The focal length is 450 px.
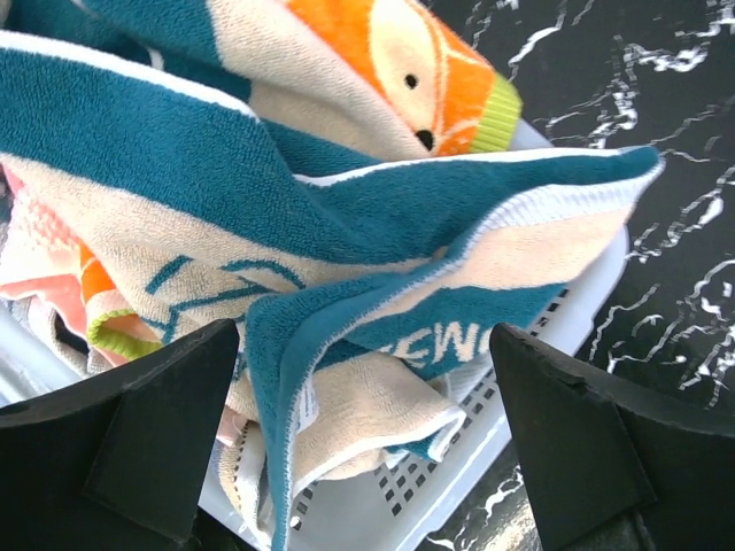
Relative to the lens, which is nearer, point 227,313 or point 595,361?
point 227,313

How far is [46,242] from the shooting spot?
0.221m

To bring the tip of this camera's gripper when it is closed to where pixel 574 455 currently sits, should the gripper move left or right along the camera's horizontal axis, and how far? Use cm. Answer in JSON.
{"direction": "right", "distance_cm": 4.3}

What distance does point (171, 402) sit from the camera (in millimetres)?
101

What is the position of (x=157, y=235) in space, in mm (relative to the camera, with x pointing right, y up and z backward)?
(-87, 18, -183)

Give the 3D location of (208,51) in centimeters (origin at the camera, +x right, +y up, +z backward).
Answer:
(-7.0, 10.0, -19.4)

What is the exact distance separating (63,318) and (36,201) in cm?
6.0

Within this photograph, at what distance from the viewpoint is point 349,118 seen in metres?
0.228

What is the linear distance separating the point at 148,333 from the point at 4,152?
9.6 centimetres

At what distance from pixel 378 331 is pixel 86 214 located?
0.442ft

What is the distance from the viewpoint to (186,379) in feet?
0.359

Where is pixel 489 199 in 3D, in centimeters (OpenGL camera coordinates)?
(5.9, 4.0, -21.9)

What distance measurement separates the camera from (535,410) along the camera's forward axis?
0.110 m

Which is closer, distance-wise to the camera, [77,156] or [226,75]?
[77,156]

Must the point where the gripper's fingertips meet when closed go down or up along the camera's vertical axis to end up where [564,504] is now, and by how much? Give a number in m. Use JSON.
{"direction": "down", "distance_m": 0.028}

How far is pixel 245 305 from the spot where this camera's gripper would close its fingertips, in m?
0.079

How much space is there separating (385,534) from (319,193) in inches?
7.19

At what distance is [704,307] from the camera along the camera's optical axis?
353 millimetres

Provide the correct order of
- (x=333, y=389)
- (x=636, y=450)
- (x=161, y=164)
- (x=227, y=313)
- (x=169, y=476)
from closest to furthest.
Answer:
(x=636, y=450), (x=169, y=476), (x=161, y=164), (x=227, y=313), (x=333, y=389)

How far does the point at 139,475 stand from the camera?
0.088 metres

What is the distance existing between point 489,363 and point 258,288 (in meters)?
0.141

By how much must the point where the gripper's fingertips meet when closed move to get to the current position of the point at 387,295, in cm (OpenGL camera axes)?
(0.8, 1.4, -0.8)

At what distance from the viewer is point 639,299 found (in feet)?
1.151

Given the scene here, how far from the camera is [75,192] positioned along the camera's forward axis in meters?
0.179

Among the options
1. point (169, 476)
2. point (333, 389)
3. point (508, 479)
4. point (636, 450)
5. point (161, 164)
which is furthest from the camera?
point (508, 479)

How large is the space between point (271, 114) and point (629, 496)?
0.219m

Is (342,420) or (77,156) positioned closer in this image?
(77,156)
